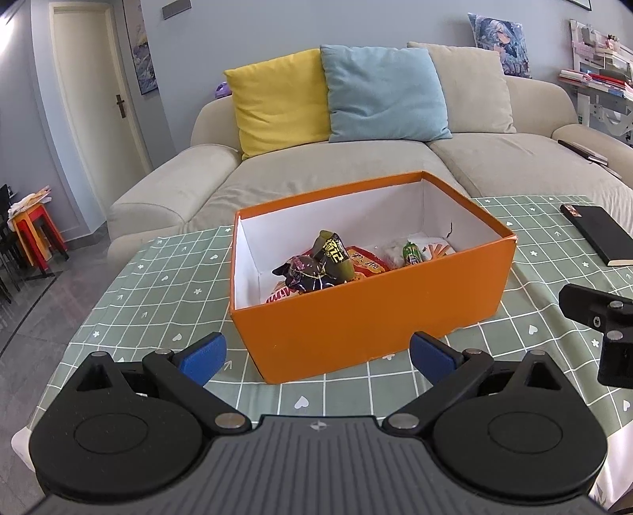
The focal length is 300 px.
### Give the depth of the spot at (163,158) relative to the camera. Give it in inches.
Roughly 94.7 inches

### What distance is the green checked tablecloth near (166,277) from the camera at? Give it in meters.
Roughly 0.505 meters

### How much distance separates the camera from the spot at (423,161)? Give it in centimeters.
Roughly 75.0 centimeters

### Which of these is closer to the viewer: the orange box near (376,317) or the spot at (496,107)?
The orange box near (376,317)

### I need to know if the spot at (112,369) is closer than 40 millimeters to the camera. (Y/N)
N

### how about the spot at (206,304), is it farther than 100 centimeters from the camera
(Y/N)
N

